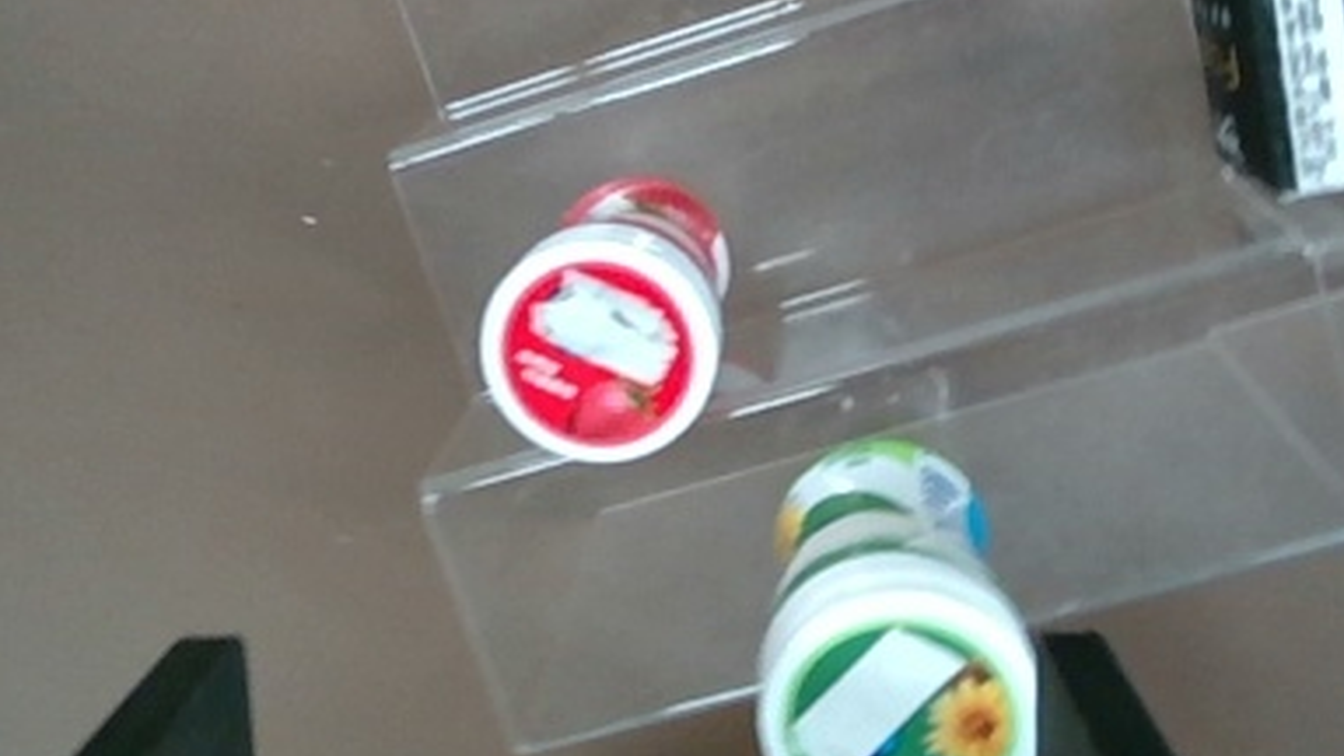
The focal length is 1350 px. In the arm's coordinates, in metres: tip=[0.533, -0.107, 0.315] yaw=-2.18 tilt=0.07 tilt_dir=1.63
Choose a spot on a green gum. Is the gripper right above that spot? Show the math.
Green gum: pixel (883, 694)
Spot straight below the gripper: (753, 217)
Gap right in the picture: about 0.032 m
Gap up in the picture: about -0.061 m
Picture right, in the arm's axes = (cos(yaw), sin(yaw)) = (cos(-2.18), sin(-2.18)) = (-0.572, -0.820)
Picture up, in the arm's axes = (-sin(yaw), cos(yaw)) = (0.820, -0.572)
Move = gap right * picture right + gap up * picture up = 0.032 * (-0.572, -0.820) + (-0.061) * (0.820, -0.572) = (-0.068, 0.009) m
New position = tip + move = (0.533, -0.107) + (-0.068, 0.009) = (0.465, -0.098) m
Distance to move = sqrt((-0.068)^2 + 0.009^2) = 0.069 m
Lined up (within 0.02 m)? 0.069 >= 0.02, so no
